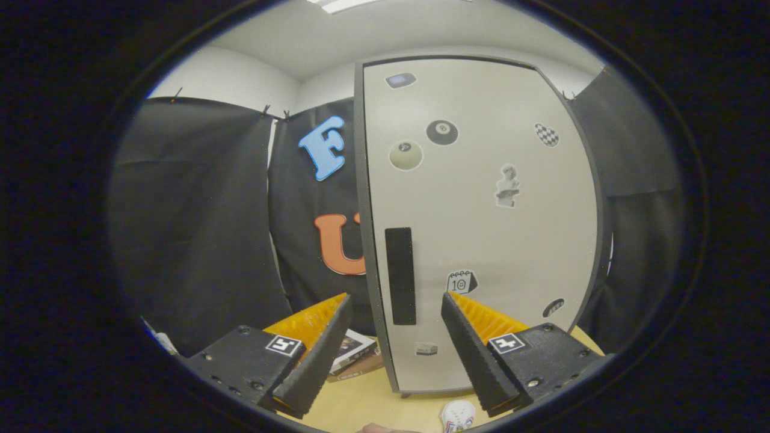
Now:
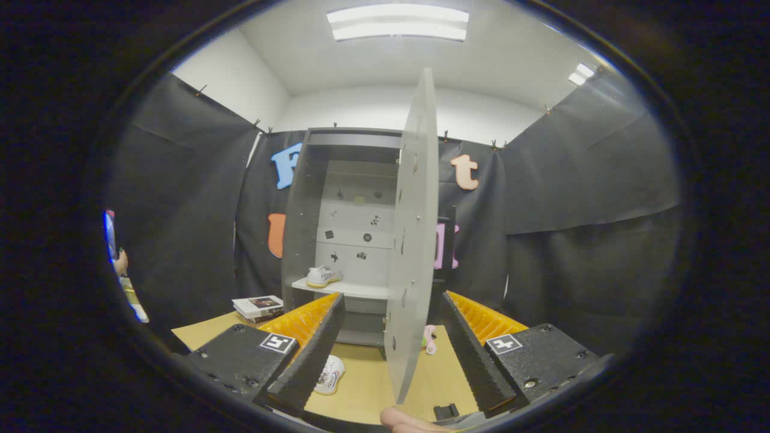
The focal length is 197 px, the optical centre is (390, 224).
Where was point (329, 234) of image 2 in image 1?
hidden
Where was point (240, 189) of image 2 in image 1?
[268, 193]
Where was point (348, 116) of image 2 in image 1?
hidden
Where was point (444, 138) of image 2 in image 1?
hidden
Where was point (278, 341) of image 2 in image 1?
on the gripper
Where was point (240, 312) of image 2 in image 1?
hidden
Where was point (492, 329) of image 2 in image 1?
on the gripper
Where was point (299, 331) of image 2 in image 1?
on the gripper
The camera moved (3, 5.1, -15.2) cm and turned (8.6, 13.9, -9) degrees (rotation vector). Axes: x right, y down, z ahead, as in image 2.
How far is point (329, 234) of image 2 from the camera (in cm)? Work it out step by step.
In image 1: hidden, so can't triangulate
Depth by eye ≈ 87.5 cm
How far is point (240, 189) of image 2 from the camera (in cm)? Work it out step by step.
In image 1: (268, 193)
Lens distortion: too large to triangulate
Depth by eye ≈ 108.2 cm
